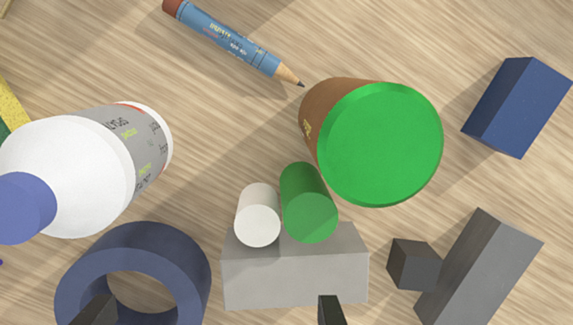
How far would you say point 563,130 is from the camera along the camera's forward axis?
30.7cm

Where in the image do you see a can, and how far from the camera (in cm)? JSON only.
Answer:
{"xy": [371, 139], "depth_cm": 17.3}

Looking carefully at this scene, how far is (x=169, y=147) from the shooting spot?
0.281 meters

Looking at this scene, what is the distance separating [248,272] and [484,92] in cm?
24.2

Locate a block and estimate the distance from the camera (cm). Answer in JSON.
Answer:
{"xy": [294, 270], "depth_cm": 26.2}

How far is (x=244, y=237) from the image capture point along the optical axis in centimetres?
26.2

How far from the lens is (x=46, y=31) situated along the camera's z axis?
0.867 ft

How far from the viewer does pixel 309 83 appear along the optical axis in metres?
0.285

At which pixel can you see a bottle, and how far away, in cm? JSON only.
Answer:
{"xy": [79, 170], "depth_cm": 17.5}

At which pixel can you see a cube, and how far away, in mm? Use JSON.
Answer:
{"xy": [413, 265], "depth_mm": 297}

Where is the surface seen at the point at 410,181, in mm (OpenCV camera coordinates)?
(64, 10, 180)

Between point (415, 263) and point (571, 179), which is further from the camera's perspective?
point (571, 179)

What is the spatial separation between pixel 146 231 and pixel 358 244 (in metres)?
0.173

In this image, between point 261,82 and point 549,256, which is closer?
point 261,82

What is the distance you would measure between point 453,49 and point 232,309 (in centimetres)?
27.0

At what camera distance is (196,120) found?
0.943ft

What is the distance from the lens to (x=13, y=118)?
26.2 cm

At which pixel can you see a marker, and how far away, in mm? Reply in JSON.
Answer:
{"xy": [229, 40], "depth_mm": 258}

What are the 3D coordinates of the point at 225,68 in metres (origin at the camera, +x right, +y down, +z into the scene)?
(-0.049, -0.074, 0.278)

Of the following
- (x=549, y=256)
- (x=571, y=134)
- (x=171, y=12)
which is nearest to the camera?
(x=171, y=12)

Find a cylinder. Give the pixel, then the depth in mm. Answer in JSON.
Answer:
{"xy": [257, 215], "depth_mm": 258}

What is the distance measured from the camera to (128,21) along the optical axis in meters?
0.265

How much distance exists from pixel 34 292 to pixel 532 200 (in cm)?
46.4
